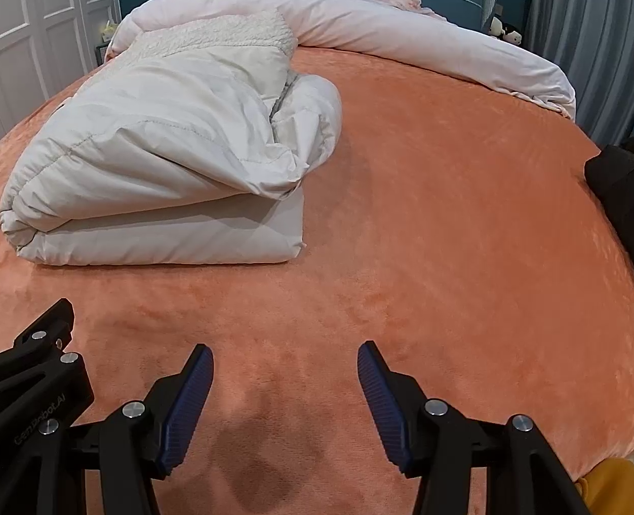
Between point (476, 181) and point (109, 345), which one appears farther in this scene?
point (476, 181)

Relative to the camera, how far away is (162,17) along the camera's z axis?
715mm

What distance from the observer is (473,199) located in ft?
1.133

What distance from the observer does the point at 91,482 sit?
11.8cm

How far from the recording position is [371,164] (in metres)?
0.363

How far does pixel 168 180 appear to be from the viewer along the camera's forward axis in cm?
17.2

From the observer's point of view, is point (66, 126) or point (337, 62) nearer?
point (66, 126)

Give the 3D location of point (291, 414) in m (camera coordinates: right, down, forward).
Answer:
(-0.014, 0.096, 0.174)

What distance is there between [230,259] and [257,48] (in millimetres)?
206

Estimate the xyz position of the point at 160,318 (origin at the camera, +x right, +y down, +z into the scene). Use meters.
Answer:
(-0.113, 0.044, 0.204)

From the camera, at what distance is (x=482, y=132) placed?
19.93 inches

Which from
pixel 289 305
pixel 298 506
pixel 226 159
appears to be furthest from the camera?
pixel 289 305

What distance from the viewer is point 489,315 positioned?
238 mm

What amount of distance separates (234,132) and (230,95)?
4.2cm

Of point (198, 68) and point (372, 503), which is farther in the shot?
point (198, 68)

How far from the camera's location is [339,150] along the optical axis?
37.7 cm

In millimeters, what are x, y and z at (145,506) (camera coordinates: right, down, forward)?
(-32, 49, 39)

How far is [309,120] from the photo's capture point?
0.764 feet

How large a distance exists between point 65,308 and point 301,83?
0.277 metres

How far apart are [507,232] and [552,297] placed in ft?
0.301

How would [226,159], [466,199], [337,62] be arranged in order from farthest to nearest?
[337,62] > [466,199] > [226,159]

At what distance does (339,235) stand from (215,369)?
0.508 ft

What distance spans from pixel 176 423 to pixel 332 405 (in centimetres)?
13.0
